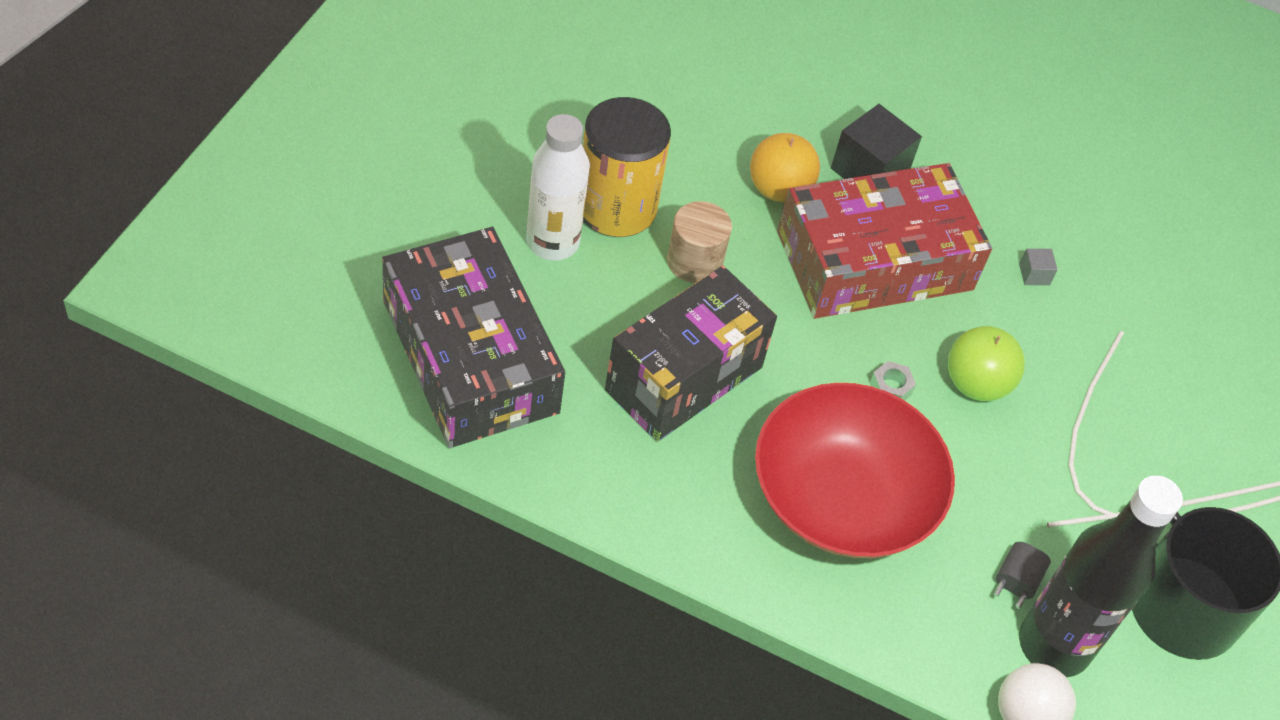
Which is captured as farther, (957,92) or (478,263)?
(957,92)

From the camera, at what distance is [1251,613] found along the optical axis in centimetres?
129.3

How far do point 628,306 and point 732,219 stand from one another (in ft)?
0.466

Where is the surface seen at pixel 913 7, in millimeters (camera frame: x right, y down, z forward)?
(278, -359, 1748)

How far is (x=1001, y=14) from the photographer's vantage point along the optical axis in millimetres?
1756

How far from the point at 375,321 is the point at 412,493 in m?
0.676

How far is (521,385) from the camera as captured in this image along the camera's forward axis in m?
1.359

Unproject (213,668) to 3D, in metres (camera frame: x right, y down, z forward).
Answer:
(-0.483, 0.349, 1.943)

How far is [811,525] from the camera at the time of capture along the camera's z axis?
4.530 ft

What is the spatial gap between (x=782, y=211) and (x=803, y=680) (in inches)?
27.63

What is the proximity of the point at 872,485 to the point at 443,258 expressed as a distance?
0.400 m

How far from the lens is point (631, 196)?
1.486 m

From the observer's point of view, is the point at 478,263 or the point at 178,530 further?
the point at 178,530

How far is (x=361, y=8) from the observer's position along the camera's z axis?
166.3 centimetres

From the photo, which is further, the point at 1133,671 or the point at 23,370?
the point at 23,370

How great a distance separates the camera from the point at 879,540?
137.5cm

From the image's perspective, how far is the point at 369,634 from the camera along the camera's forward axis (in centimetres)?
198.8
